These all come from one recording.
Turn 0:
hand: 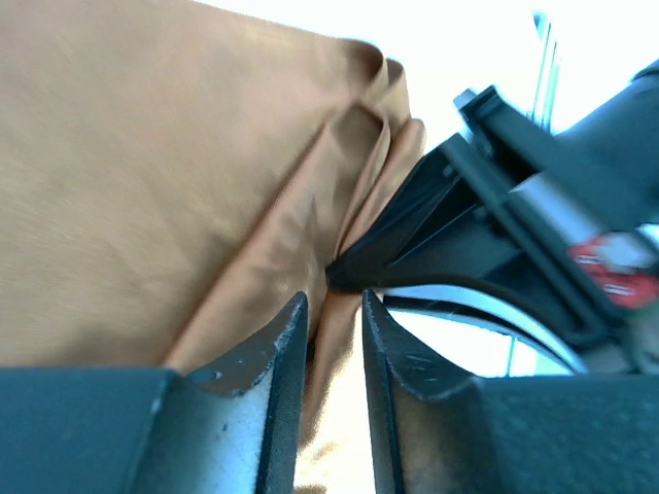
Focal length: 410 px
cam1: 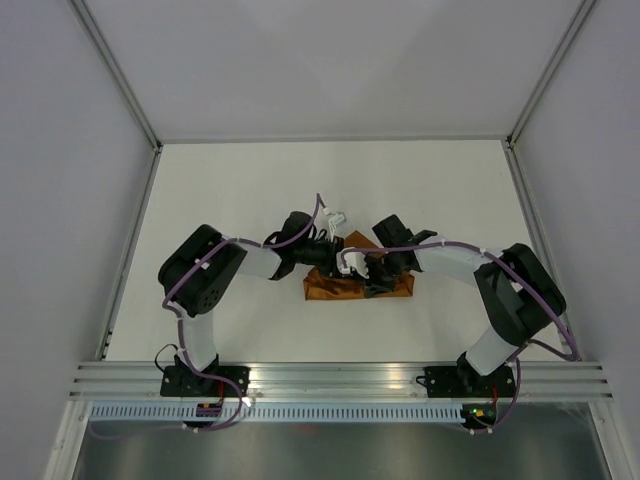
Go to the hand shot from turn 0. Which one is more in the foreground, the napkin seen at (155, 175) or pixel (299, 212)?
Should be the napkin seen at (155, 175).

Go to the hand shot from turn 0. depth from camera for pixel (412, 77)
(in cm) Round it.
Somewhere near 28 cm.

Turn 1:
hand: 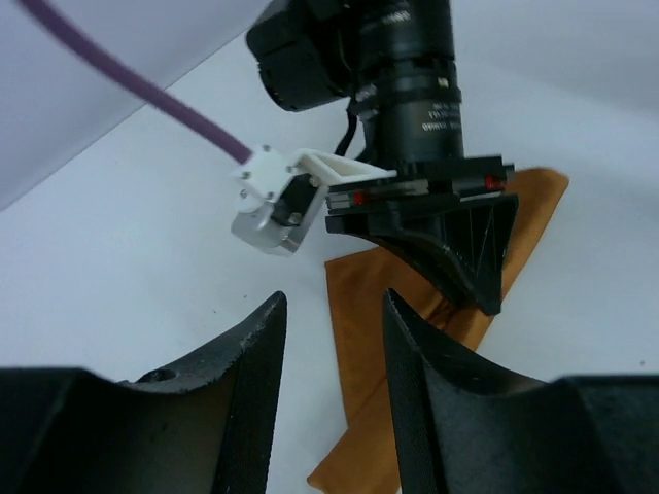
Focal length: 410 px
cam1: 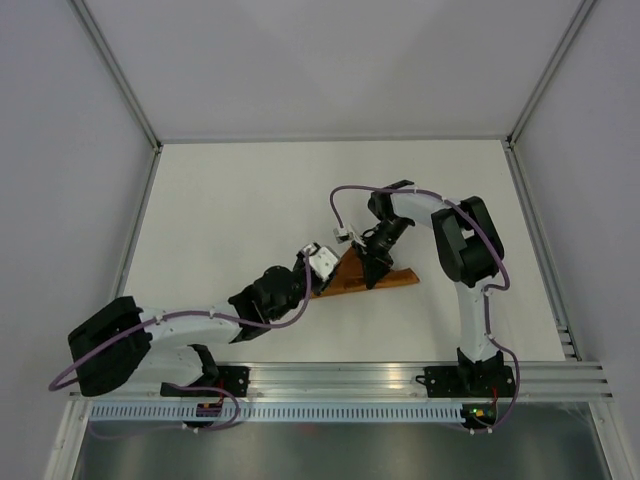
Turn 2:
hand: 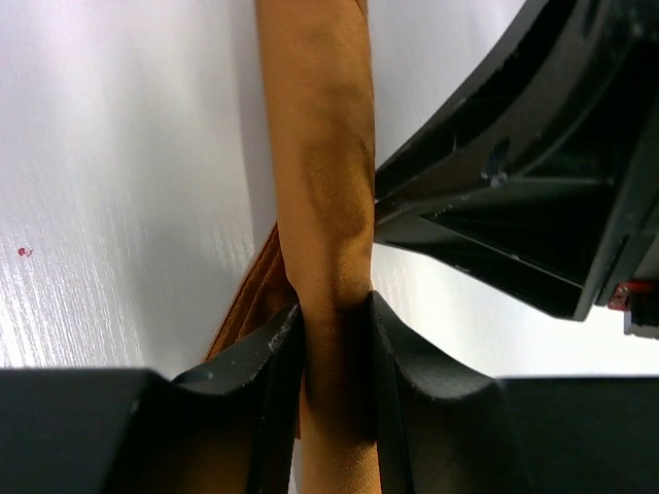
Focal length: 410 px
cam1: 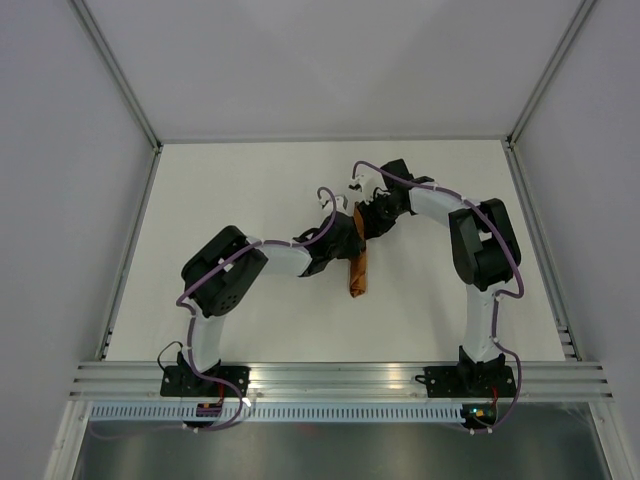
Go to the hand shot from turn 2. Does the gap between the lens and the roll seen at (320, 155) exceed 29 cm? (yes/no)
No.

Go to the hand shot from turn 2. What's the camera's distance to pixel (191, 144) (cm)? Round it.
It's roughly 13 cm from the lens.

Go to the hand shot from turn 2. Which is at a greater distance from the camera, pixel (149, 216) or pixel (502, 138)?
Pixel (149, 216) lies farther out.

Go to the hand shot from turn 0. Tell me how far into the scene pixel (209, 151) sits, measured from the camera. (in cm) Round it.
Roughly 16 cm.

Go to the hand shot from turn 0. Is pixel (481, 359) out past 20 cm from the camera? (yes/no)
Yes.

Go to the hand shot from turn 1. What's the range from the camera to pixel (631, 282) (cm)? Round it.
About 28 cm from the camera.

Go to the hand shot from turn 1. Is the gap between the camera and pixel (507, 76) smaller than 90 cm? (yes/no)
Yes.

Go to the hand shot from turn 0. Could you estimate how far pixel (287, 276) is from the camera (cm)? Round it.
18 cm.

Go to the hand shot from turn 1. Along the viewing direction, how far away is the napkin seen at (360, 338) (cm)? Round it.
It's roughly 30 cm from the lens.

